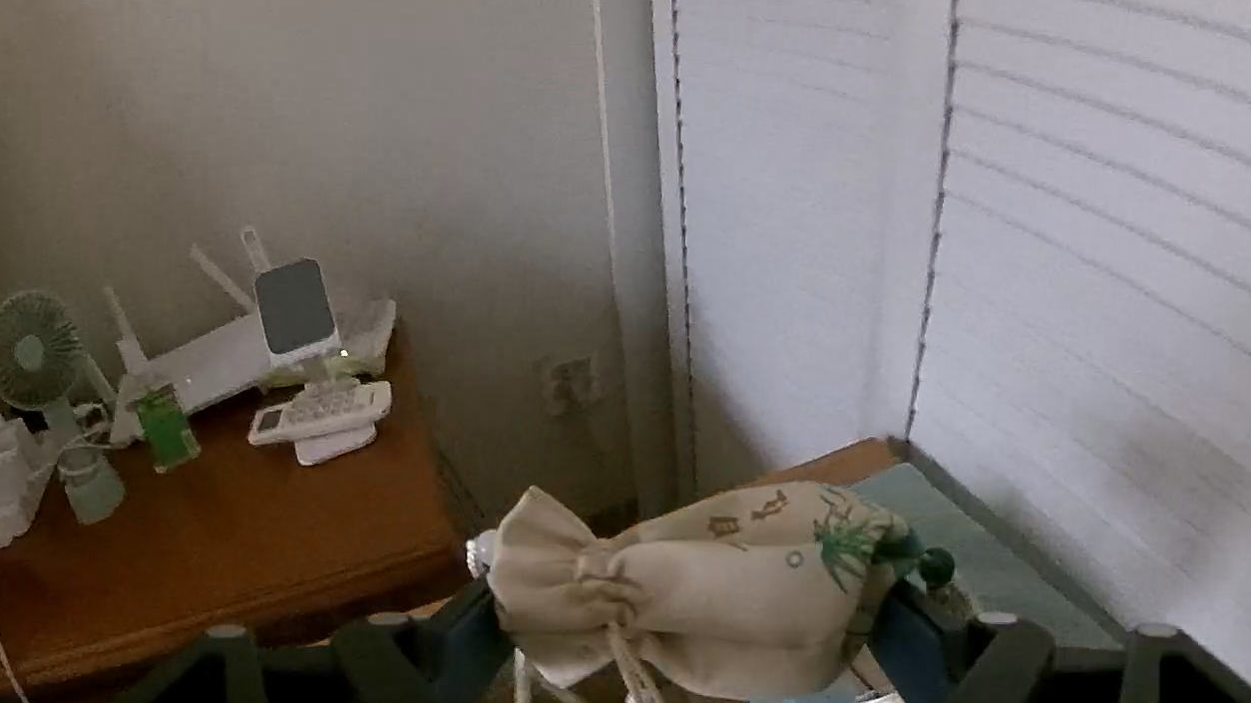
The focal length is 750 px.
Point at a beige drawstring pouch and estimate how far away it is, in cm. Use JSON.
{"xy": [750, 592], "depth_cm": 12.5}
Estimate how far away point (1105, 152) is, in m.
0.29
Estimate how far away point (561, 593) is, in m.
0.13
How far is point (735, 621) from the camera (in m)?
0.12
